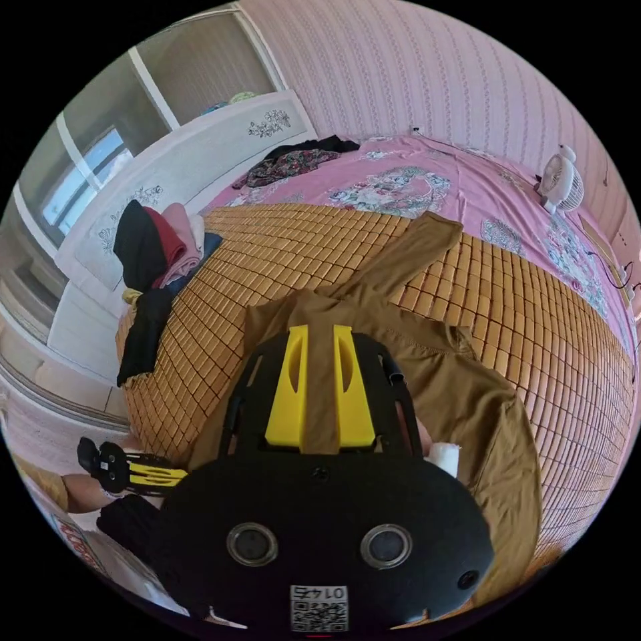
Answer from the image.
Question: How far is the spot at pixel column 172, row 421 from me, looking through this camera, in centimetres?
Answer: 31.2 centimetres.

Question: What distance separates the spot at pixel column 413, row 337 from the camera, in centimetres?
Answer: 26.4 centimetres.

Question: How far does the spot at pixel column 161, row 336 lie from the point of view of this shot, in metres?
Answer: 0.437 metres.

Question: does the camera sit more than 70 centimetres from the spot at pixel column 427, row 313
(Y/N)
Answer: N.

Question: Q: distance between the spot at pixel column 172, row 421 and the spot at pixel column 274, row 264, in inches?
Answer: 17.3 inches.

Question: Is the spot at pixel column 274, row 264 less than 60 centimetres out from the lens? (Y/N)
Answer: Y.

